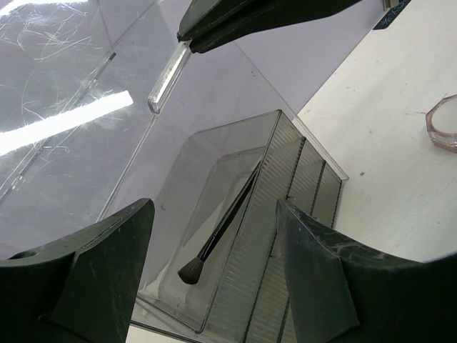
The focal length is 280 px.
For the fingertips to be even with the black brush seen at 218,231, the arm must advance 8 cm.
